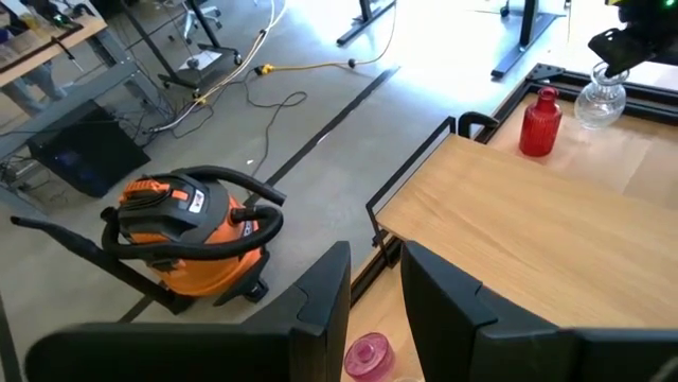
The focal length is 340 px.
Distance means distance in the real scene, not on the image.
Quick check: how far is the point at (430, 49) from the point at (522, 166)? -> Around 7.4 feet.
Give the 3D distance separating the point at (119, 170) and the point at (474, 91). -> Around 8.0 feet.
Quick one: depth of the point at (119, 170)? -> Around 7.9 feet.
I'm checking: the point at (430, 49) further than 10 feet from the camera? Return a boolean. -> False
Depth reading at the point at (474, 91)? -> Around 6.8 feet.
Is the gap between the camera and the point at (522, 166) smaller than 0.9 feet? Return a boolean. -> False
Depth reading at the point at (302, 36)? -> Around 10.2 feet.
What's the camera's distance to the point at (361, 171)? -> Around 6.2 feet.
